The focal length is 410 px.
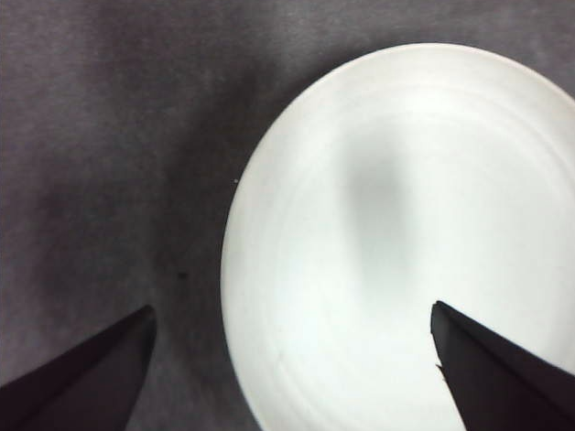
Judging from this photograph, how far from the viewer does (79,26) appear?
185 millimetres

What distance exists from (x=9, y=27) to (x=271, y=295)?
0.161m

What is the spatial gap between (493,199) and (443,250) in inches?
1.50

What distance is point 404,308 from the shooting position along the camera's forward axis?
0.647 feet

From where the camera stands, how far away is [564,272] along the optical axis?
0.208 m

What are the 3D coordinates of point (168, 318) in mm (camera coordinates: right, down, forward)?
(-51, 45, 181)

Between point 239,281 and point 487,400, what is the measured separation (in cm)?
10.2

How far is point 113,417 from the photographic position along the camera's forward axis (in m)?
0.100

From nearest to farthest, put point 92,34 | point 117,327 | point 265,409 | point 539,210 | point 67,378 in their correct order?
point 67,378 → point 117,327 → point 265,409 → point 92,34 → point 539,210

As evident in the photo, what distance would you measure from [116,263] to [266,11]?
0.136m

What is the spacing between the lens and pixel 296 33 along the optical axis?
203 millimetres

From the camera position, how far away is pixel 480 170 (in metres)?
0.210

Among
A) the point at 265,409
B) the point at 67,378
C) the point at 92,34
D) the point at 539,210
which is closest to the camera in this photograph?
the point at 67,378

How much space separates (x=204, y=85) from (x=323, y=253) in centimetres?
9.5

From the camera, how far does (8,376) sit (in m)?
0.169

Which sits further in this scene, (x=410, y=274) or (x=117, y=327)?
(x=410, y=274)

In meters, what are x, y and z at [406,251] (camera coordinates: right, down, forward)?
(0.058, 0.017, 0.201)

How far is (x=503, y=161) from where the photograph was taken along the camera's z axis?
0.211 metres

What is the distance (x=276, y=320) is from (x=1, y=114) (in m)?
0.145

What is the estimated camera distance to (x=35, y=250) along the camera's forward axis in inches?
6.87

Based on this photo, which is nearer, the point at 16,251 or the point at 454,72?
the point at 16,251

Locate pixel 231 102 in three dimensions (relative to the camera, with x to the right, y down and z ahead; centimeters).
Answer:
(-2.6, -5.3, 19.4)
